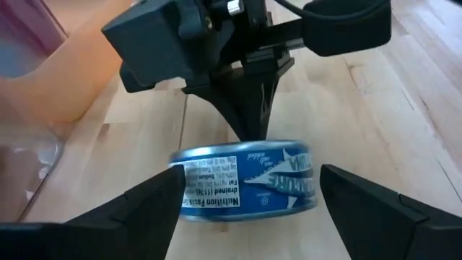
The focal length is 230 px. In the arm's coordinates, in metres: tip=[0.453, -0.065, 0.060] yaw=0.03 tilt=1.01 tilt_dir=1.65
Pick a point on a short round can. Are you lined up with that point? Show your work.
Short round can: at (249, 187)
Going straight down, the gripper lands at: (254, 172)
Offset right in the image ≈ -0.003 m
Offset up in the image ≈ -0.011 m
Image right, in the arm's axes = (cos(yaw), sin(yaw)) = (cos(0.03), sin(0.03)) = (1.000, 0.030)
Image up, in the arm's axes = (-sin(yaw), cos(yaw)) = (-0.030, 1.000)
Move = offset right × image right + offset up × image up = -0.003 × (1.000, 0.030) + (-0.011) × (-0.030, 1.000) = (-0.003, -0.011) m
Goal = tip + move = (0.453, -0.065) + (-0.003, -0.011) = (0.450, -0.076) m
Length of the move = √((-0.003)² + (-0.011)²) = 0.011 m
Lined up (within 0.02 m)? 0.011 < 0.02, so yes
